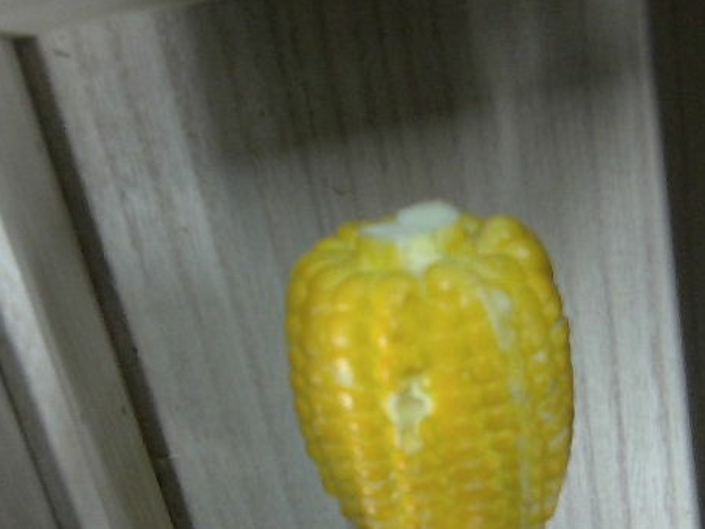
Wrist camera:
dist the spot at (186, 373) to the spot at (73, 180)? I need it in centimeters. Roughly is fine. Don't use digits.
five centimetres
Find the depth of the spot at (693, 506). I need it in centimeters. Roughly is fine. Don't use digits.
twenty centimetres
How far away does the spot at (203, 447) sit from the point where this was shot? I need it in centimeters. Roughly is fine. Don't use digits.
eighteen centimetres
